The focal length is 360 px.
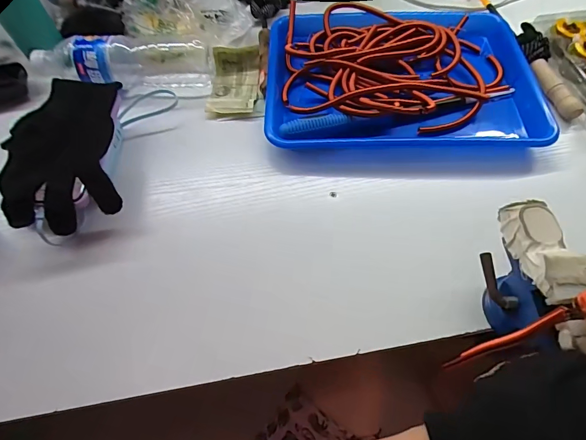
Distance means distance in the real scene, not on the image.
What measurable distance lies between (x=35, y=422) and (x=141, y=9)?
749 mm

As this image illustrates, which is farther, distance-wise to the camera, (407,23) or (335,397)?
(407,23)

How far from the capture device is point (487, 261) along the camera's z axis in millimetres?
315

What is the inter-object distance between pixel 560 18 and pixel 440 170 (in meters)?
0.278

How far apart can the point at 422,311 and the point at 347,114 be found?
272 millimetres

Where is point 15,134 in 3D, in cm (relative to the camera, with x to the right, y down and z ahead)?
(-30.7, -9.4, 39.4)

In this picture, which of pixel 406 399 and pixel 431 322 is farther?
pixel 431 322

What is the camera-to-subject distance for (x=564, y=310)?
0.780 ft

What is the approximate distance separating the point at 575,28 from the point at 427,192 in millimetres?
300

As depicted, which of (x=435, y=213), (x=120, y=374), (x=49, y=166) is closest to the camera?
(x=49, y=166)

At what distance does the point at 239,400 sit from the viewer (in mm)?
943

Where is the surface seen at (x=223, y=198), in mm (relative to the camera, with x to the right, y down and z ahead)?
(-79, -25, 405)

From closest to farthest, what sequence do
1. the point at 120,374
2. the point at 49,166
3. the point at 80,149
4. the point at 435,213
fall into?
1. the point at 49,166
2. the point at 80,149
3. the point at 435,213
4. the point at 120,374

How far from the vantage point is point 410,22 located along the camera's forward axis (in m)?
0.499

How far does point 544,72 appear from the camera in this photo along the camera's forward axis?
46.1 cm

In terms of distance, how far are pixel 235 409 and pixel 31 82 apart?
33.68 inches

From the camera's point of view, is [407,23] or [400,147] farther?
[407,23]

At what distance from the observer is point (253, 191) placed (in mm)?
405

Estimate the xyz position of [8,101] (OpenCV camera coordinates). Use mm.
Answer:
(-412, -171, 517)

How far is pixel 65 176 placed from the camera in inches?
14.61

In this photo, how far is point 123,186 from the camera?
1.273ft

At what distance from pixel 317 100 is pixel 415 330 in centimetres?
32.5

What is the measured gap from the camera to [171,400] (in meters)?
0.883
